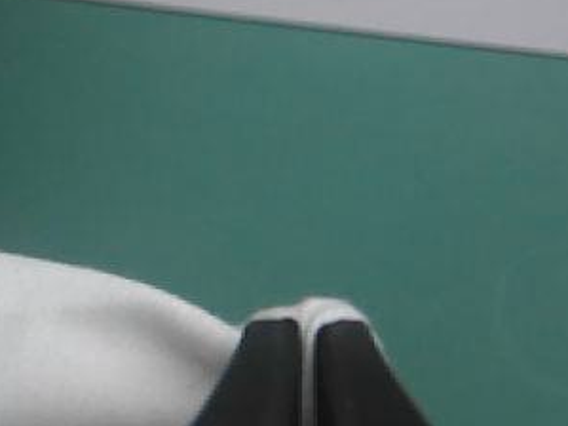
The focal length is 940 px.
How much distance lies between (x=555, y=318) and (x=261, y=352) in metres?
0.308

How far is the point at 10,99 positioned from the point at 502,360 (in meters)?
0.229

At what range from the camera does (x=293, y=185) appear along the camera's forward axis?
15.72 inches

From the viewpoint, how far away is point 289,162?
0.403 meters

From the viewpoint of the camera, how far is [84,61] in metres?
0.408

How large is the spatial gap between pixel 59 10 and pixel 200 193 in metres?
0.109

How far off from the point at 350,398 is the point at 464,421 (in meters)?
0.284

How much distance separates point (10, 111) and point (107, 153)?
0.145ft

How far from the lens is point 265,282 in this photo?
37.7cm

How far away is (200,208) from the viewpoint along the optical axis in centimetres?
38.7

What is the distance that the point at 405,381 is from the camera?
1.214 ft

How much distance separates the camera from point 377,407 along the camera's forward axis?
9.6cm

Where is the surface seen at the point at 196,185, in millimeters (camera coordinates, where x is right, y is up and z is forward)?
(-36, 12, 391)

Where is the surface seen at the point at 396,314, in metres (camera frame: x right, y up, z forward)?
(0.045, -0.041, 0.382)

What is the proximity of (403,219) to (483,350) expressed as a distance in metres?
0.063

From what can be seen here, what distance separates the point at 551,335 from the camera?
0.390 m

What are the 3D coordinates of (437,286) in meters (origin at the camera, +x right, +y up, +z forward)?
(0.064, -0.030, 0.391)

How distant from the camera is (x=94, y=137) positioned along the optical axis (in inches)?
15.45
